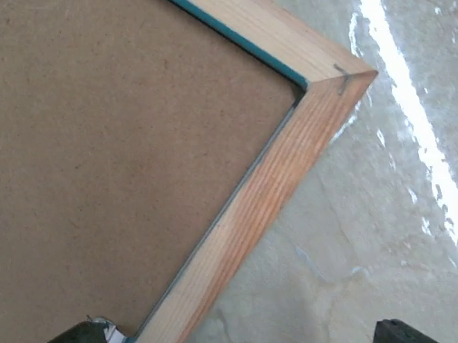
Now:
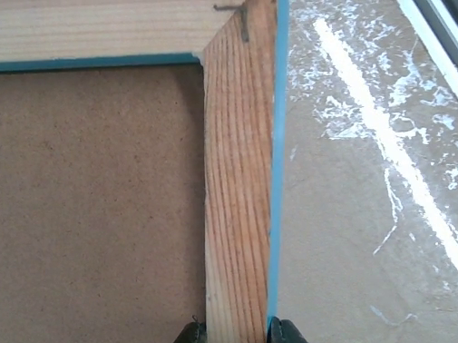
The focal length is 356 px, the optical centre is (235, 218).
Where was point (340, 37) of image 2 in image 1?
out of view
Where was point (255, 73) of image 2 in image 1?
moved
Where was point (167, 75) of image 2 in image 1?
moved
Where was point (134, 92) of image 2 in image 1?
moved
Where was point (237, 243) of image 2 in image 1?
moved
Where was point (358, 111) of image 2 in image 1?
out of view
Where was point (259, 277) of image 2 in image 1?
moved
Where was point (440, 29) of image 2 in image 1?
out of view
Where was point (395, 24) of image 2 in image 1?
out of view
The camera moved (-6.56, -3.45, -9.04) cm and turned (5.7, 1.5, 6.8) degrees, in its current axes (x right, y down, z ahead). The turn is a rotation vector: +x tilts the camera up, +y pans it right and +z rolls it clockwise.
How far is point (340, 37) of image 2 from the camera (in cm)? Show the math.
Same point in image 1: out of view, so can't triangulate
Depth: about 23.4 cm
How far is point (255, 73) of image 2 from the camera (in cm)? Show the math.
Same point in image 1: it moved, so can't triangulate
Depth: about 7.3 cm
